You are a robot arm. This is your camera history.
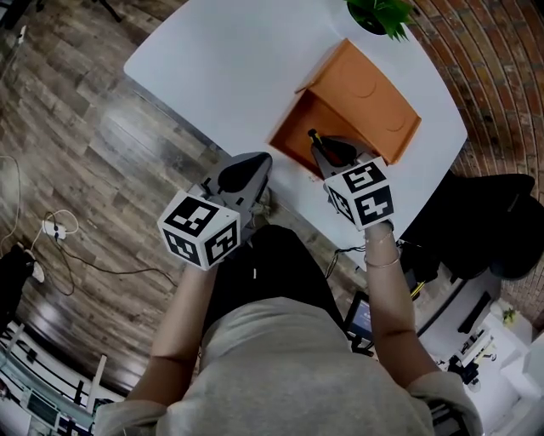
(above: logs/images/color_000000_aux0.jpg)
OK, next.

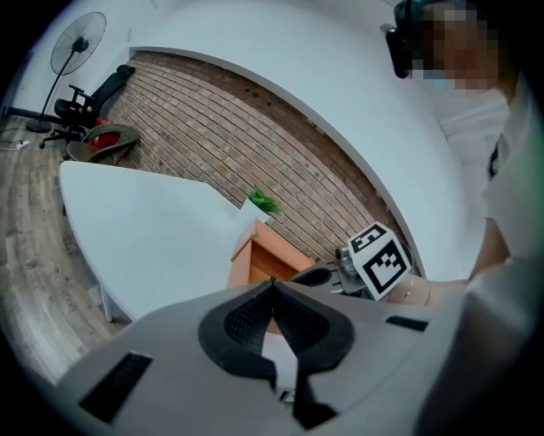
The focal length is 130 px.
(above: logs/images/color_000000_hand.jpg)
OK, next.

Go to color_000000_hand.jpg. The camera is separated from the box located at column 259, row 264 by 27.1 cm.
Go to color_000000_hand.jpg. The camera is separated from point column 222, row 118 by 69.3 cm.
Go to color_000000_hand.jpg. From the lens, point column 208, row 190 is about 55.7 cm away.
